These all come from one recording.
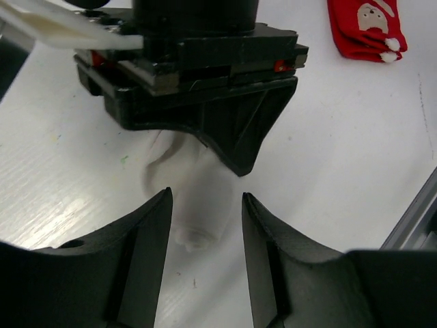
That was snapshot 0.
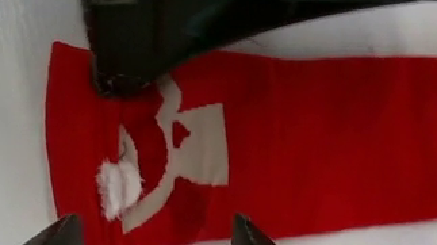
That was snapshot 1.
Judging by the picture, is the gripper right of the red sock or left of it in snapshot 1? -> left
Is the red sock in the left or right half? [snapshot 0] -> right
